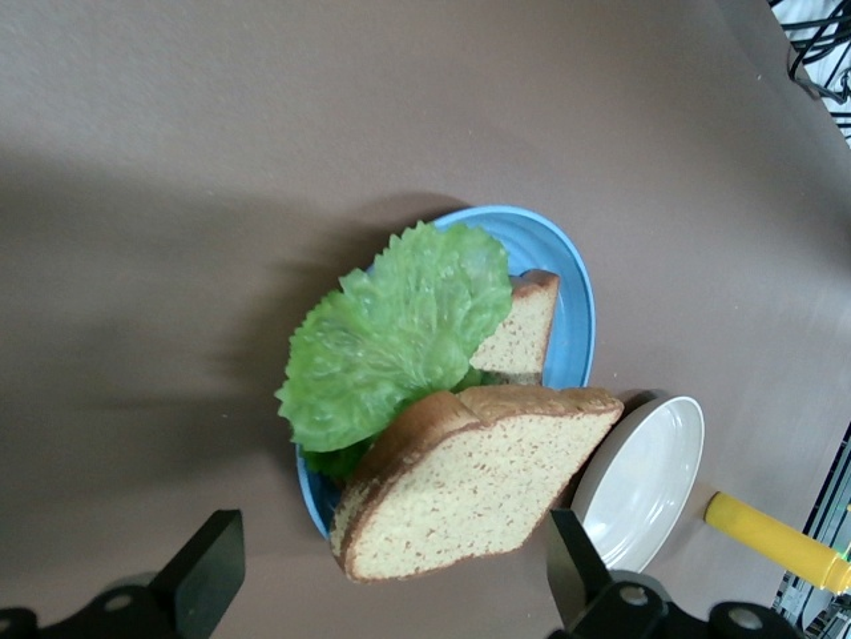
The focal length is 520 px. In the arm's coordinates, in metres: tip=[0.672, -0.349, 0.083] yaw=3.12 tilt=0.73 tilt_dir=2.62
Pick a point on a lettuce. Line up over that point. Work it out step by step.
Lettuce: pixel (388, 340)
Going straight down, the gripper lands at: (281, 403)
Gap right in the picture ≈ 0.029 m
Gap up in the picture ≈ 0.040 m
Picture right, in the arm's axes = (cos(yaw), sin(yaw)) = (cos(3.12), sin(3.12)) = (-1.000, 0.022)
Picture up, in the arm's axes = (-sin(yaw), cos(yaw)) = (-0.022, -1.000)
Move = gap right × picture right + gap up × picture up = 0.029 × (-1.000, 0.022) + 0.040 × (-0.022, -1.000) = (-0.030, -0.039) m
Target = tip + move = (0.672, -0.349) + (-0.030, -0.039) = (0.642, -0.388) m
Length of the move = √((-0.030)² + (-0.039)²) = 0.049 m
Already lined up (within 0.02 m)? 0.049 ≥ 0.02, so no
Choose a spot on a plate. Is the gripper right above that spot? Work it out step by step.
Plate: pixel (533, 240)
Going straight down, the gripper lands at: (281, 403)
Gap right in the picture ≈ 0.144 m
Gap up in the picture ≈ 0.052 m
Picture right, in the arm's axes = (cos(yaw), sin(yaw)) = (cos(3.12), sin(3.12)) = (-1.000, 0.022)
Picture up, in the arm's axes = (-sin(yaw), cos(yaw)) = (-0.022, -1.000)
Move = gap right × picture right + gap up × picture up = 0.144 × (-1.000, 0.022) + 0.052 × (-0.022, -1.000) = (-0.145, -0.049) m
Target = tip + move = (0.672, -0.349) + (-0.145, -0.049) = (0.527, -0.398) m
Length of the move = √((-0.145)² + (-0.049)²) = 0.153 m
Lined up (within 0.02 m)? 0.153 ≥ 0.02, so no
